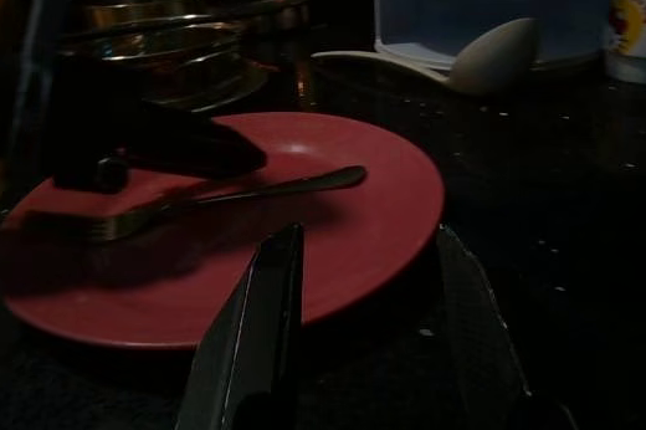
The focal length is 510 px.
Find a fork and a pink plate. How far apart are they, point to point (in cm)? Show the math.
Fork: pixel (97, 230), depth ≈ 26.0 cm
Pink plate: pixel (149, 290), depth ≈ 21.9 cm
Offset in the image plane ≈ 4.6 cm
Depth offset = 26.0 - 21.9 = 4.1 cm
Straight-line distance = sqrt(offset in the image plane^2 + depth offset^2) = sqrt(4.6^2 + 4.1^2) = 6.2 cm
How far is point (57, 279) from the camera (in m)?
0.219
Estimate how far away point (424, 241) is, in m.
0.211
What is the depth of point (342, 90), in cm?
47.0
